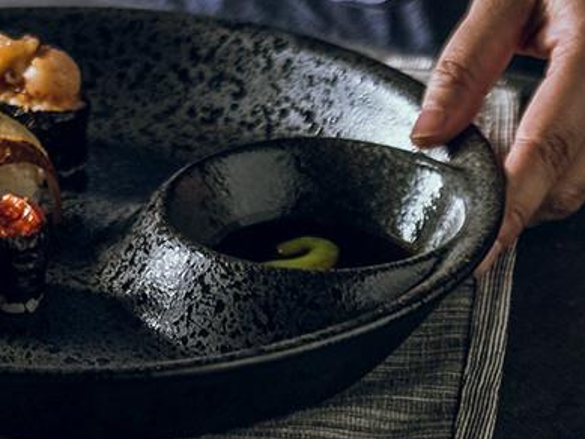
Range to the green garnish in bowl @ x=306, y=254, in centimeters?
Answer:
around 82.9 centimeters
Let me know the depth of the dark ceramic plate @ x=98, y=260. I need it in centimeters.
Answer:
around 85.5 centimeters
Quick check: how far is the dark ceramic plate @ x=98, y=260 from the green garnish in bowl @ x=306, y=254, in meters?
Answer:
around 0.069 meters
